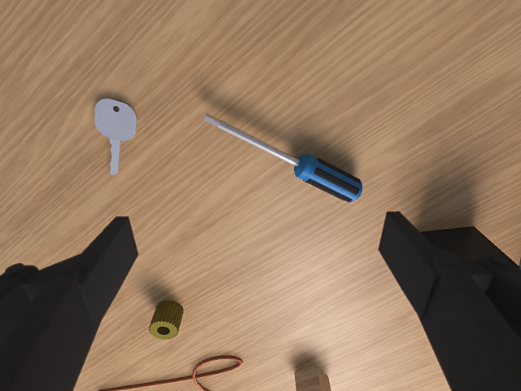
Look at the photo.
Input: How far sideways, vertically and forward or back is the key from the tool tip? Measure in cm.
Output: 10 cm left / 2 cm up / 10 cm forward
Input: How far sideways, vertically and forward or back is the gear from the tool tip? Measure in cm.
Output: 8 cm left / 15 cm down / 8 cm forward
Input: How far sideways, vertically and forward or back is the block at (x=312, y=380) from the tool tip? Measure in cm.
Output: 6 cm right / 26 cm down / 9 cm forward
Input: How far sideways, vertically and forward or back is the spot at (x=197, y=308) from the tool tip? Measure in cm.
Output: 6 cm left / 16 cm down / 10 cm forward
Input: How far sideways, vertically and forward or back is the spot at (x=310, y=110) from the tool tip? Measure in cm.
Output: 4 cm right / 3 cm up / 10 cm forward
